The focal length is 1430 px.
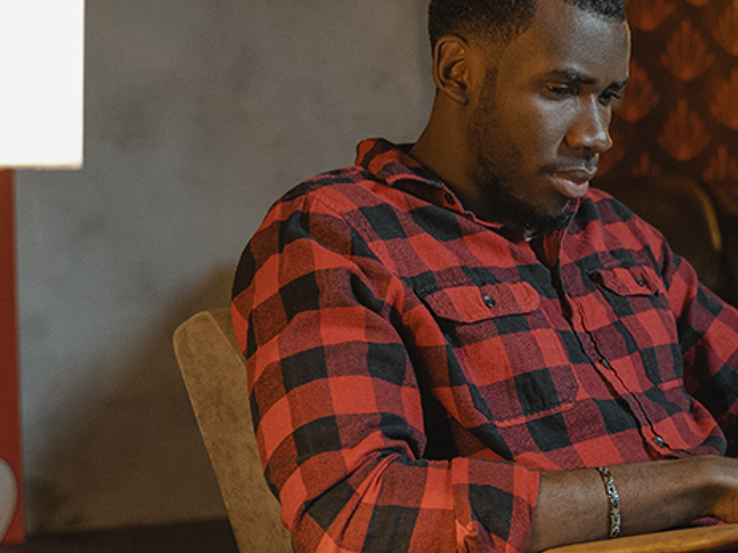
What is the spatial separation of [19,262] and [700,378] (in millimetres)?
2469

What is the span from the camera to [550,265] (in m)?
1.66

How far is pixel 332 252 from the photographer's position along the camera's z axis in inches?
56.6

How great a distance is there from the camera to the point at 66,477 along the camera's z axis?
13.1ft

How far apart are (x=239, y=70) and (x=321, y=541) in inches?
114

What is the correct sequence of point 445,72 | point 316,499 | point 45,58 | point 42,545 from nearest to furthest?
point 45,58 → point 316,499 → point 445,72 → point 42,545

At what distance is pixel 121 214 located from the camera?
3.97 metres

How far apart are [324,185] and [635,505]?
480mm

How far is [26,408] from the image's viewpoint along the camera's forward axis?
3.94m

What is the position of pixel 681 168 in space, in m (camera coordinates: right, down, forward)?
(1.09, -0.38, 4.94)

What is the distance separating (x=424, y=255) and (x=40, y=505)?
8.79 feet

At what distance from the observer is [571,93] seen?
1.60 m

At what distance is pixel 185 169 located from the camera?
4.02m

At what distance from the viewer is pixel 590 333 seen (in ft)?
5.27

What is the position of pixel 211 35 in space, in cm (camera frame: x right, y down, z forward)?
(-42, -65, 402)

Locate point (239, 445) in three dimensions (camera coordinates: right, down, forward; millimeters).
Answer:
(-130, 174, 1501)

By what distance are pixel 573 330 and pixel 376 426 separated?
36 cm

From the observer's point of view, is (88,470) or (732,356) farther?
(88,470)

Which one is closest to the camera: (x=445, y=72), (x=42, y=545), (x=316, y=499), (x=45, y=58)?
(x=45, y=58)

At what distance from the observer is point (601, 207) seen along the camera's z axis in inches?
71.3

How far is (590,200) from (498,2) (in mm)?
298

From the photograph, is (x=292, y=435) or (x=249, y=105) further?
(x=249, y=105)

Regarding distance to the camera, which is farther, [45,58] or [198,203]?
[198,203]
